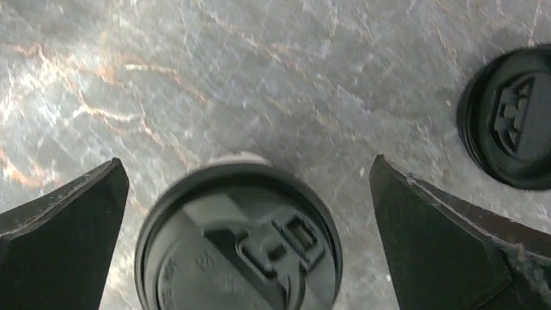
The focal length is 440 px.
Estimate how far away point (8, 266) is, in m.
0.078
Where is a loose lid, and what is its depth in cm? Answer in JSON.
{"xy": [534, 114], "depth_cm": 28.0}
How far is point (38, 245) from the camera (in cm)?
8.9
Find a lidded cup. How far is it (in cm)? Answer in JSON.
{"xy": [238, 255], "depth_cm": 17.3}
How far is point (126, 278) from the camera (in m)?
0.298
